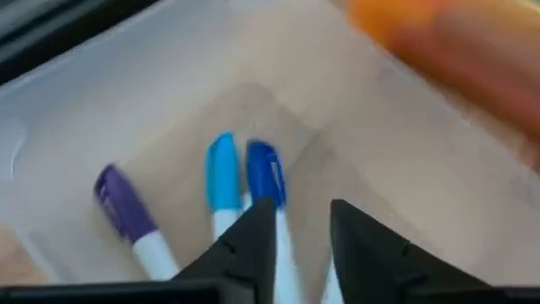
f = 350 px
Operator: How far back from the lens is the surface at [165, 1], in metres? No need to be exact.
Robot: around 0.21 m
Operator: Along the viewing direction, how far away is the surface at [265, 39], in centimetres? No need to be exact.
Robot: around 21 cm
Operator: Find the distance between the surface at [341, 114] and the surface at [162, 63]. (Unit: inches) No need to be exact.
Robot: around 4 in
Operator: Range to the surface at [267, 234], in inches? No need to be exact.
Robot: around 3 in
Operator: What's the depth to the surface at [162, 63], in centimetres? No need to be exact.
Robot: around 19 cm
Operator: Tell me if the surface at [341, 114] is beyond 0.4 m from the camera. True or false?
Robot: false
